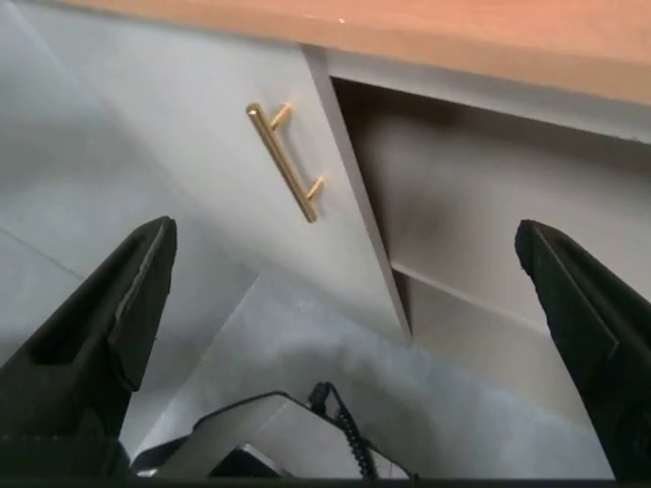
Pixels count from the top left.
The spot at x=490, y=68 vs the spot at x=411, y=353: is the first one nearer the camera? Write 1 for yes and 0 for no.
1
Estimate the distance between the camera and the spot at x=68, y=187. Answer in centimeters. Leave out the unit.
62.8
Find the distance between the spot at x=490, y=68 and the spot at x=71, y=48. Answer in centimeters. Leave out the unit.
47.0
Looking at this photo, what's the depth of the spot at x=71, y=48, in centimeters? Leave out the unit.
48.0
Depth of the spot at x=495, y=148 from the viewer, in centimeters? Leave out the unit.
59.0
